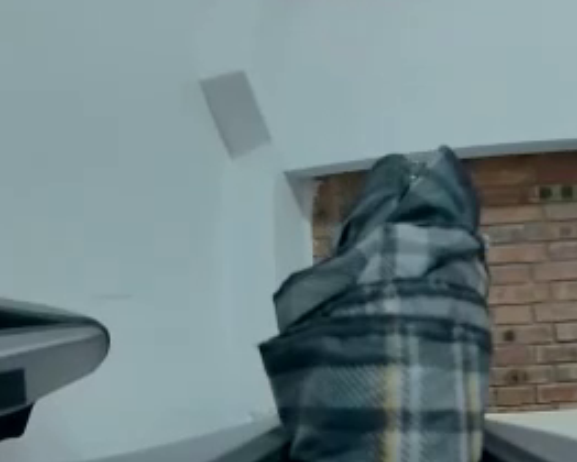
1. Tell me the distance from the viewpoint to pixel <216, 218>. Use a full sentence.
From the lens, pixel <216, 218> is about 96.5 centimetres away.
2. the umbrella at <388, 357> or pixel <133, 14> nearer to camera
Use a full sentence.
Of the umbrella at <388, 357> and pixel <133, 14>, the shallower in depth is the umbrella at <388, 357>.
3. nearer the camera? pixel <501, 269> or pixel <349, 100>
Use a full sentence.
Of pixel <501, 269> and pixel <349, 100>, nearest the camera position is pixel <501, 269>.
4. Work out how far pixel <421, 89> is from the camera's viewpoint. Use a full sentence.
The camera depth at pixel <421, 89> is 84.1 centimetres.
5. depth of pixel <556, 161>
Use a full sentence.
Looking through the camera, pixel <556, 161> is about 76.9 centimetres away.
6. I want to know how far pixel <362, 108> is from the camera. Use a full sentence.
Looking through the camera, pixel <362, 108> is about 91.3 centimetres away.
